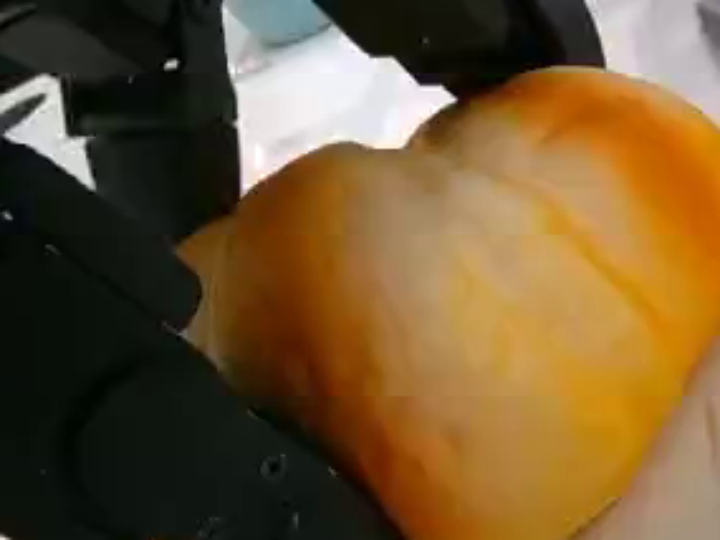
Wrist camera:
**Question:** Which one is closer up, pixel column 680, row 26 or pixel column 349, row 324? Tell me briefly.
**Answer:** pixel column 349, row 324

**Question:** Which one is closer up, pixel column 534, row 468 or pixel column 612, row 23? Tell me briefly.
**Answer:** pixel column 534, row 468

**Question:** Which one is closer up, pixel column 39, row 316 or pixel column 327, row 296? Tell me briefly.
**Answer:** pixel column 39, row 316

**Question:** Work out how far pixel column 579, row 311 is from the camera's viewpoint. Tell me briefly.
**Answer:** Somewhere near 11.4 cm.

